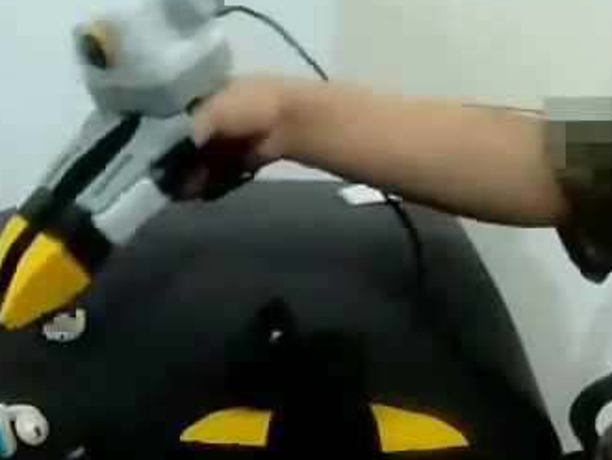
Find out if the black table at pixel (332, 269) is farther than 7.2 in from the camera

yep

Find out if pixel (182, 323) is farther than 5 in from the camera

yep

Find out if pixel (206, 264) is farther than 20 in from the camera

nope

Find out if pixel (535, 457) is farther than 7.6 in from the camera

nope

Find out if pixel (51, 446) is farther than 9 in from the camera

nope

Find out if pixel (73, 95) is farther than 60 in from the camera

nope

